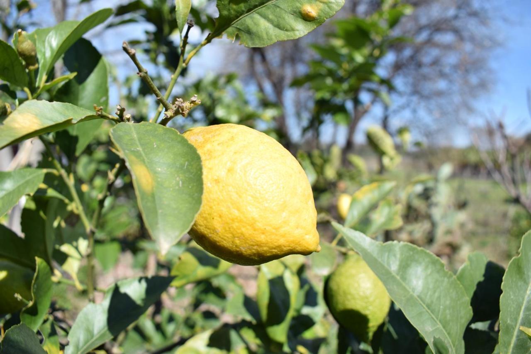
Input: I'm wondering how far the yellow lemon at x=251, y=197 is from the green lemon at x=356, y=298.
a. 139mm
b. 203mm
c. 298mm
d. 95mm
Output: a. 139mm
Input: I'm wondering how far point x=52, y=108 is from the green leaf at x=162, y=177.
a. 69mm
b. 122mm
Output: a. 69mm
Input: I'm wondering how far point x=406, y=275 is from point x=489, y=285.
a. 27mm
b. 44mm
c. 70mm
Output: c. 70mm
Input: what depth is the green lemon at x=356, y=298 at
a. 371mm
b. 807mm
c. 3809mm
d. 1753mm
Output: a. 371mm
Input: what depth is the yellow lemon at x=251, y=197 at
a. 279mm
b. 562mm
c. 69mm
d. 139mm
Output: a. 279mm
